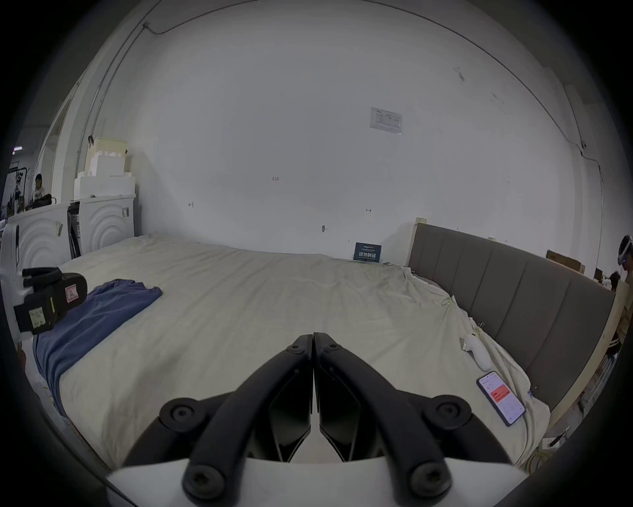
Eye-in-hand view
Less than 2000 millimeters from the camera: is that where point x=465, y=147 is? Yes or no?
Yes.
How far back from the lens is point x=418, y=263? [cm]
96.7 centimeters.
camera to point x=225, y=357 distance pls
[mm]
323 millimeters.
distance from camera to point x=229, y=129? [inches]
39.8 inches.
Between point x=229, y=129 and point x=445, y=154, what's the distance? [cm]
152.5 centimeters.
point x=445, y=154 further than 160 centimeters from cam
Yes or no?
No.
